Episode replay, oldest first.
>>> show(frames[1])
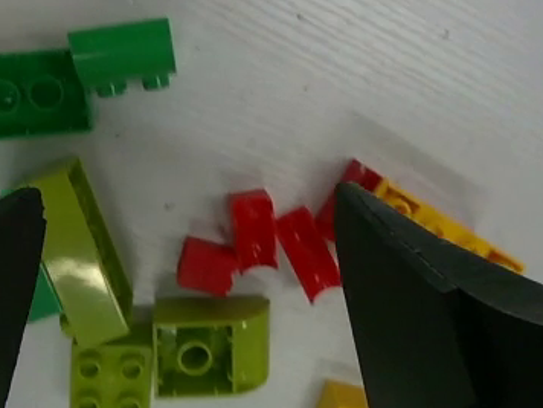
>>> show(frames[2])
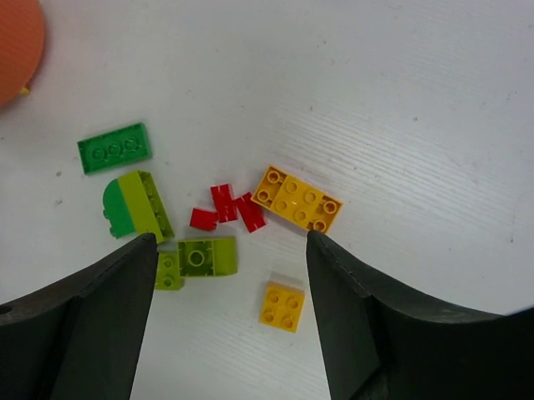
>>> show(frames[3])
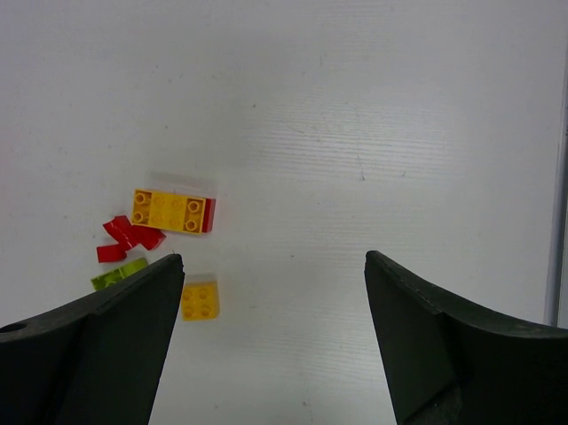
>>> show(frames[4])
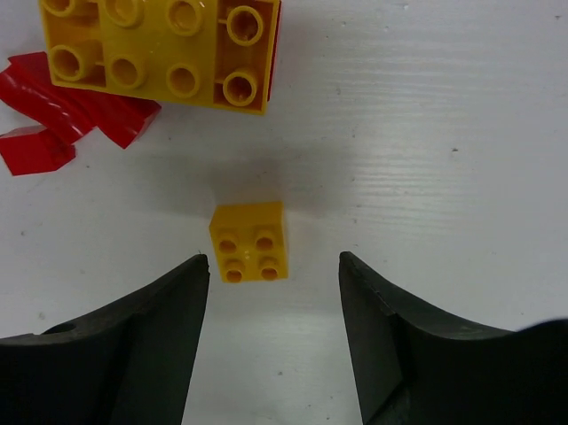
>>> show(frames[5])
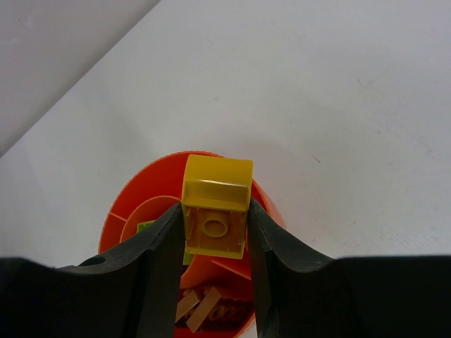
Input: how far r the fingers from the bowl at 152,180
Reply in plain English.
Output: The bowl at 152,180 is located 0.113m from the end effector's fingertips.
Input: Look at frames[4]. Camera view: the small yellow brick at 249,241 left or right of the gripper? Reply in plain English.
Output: With the gripper as reference, the small yellow brick at 249,241 sits to the left.
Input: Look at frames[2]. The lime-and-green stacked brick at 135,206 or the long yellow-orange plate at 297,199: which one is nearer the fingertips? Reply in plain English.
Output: Between the lime-and-green stacked brick at 135,206 and the long yellow-orange plate at 297,199, the closer to the fingers is the long yellow-orange plate.
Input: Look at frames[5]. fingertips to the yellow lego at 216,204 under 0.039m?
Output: Yes.
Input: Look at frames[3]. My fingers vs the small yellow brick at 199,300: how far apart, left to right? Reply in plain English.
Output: To be in line with the small yellow brick at 199,300, the fingertips should slide 0.074m left.
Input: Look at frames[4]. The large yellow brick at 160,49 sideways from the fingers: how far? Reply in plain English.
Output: To be in line with the large yellow brick at 160,49, the fingertips should slide 0.029m left.
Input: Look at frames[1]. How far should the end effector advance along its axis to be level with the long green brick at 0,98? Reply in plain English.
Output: The gripper's remaining advance to be level with the long green brick at 0,98 is 0.069m.
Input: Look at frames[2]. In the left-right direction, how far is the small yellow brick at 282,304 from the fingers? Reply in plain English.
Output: Centering the tool tip on the small yellow brick at 282,304 calls for a sideways translation of 0.036m right.
